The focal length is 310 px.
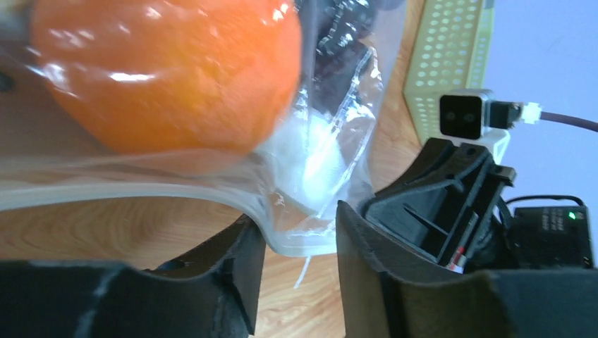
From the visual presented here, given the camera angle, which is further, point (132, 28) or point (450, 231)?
point (450, 231)

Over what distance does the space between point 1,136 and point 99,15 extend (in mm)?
48

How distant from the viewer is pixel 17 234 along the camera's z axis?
9.9cm

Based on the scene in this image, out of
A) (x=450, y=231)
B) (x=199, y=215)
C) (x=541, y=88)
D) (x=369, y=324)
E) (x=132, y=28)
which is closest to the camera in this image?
(x=369, y=324)

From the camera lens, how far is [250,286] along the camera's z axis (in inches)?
3.93

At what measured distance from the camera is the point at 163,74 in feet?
0.335

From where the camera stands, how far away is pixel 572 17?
0.644m

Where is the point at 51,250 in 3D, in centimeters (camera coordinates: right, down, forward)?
(-9.0, 2.8, 10.7)

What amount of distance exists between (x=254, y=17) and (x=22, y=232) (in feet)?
0.362

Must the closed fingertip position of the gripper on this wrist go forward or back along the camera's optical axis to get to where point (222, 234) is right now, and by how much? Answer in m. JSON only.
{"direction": "back", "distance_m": 0.049}

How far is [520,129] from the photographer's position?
0.684 meters

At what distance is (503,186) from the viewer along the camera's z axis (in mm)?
242

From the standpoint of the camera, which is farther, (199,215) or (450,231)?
(450,231)

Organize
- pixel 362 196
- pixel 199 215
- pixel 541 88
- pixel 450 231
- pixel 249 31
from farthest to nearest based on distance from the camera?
1. pixel 541 88
2. pixel 450 231
3. pixel 362 196
4. pixel 199 215
5. pixel 249 31

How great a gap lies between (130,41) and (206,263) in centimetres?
7.5

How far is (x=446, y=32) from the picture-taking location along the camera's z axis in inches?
16.48

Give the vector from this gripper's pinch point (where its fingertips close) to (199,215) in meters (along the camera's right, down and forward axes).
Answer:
(-0.054, 0.006, 0.011)

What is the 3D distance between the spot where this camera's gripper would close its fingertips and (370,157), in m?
0.225

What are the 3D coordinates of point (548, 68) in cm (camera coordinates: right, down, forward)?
(53.7, -22.7, 66.1)

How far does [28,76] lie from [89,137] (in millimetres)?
24

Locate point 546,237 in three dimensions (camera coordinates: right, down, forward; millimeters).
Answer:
(206, 56, 255)

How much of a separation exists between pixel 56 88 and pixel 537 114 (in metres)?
0.327

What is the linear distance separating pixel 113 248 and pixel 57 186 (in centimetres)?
3.5

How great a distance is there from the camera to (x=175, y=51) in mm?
102

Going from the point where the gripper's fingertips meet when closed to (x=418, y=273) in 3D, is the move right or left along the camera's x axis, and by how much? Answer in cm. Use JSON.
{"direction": "right", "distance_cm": 2.7}

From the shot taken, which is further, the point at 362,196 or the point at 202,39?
the point at 362,196

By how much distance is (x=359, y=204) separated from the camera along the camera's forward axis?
7.95 inches
